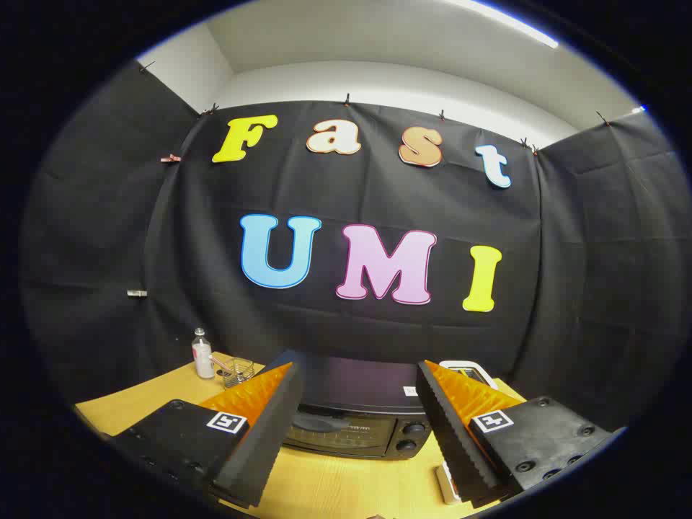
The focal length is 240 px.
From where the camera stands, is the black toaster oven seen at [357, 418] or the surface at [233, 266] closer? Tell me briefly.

That would be the black toaster oven seen at [357, 418].

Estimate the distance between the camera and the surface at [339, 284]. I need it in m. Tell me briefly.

0.871m.

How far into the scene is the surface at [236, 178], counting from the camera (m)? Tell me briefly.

That's 0.910m.

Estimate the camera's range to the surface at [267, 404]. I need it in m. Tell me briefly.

Depth: 0.085m.

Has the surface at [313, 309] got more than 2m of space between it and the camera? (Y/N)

N

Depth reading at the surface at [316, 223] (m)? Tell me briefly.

The camera is 0.892m from the surface at [316, 223].

